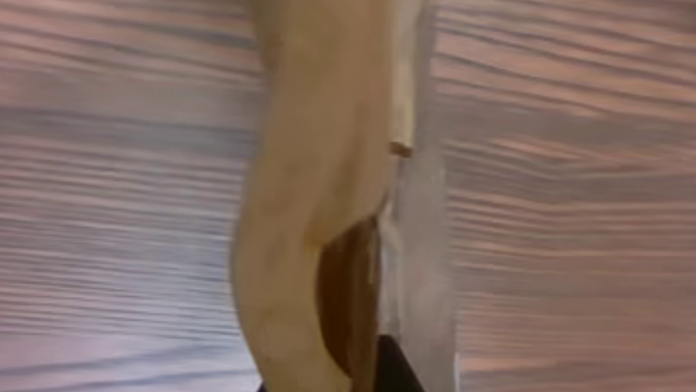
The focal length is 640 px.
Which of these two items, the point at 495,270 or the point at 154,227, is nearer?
the point at 154,227

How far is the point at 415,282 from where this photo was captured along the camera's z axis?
0.26m

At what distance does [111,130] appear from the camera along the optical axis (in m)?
0.23

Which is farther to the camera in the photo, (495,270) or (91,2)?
(495,270)

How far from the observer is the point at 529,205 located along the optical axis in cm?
26.0

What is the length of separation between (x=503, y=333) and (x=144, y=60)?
18.3 cm

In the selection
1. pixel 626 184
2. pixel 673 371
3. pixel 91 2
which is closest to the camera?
pixel 91 2

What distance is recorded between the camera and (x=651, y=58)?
244 millimetres

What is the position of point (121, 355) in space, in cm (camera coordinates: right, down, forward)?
(-9.1, 6.3, 26.4)

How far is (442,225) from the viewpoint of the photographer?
25.9cm

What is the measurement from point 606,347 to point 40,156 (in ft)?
0.81

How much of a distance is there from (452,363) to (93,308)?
0.15 meters

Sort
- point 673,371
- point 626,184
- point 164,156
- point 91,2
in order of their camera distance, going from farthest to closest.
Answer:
point 673,371
point 626,184
point 164,156
point 91,2

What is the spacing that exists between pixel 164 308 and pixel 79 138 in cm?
7.4

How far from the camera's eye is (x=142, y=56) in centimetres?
22.7

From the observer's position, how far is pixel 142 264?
25.3 centimetres

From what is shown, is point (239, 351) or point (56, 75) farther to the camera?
point (239, 351)

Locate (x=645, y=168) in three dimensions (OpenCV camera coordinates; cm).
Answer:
(12.2, -1.1, 25.9)

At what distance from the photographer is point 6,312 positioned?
25.4 centimetres

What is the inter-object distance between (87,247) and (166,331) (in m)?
0.05

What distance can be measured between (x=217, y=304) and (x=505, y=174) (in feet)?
0.41

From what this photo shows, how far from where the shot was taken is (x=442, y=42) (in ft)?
0.77

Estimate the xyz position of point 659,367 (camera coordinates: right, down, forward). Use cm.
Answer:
(14.0, 7.7, 29.2)
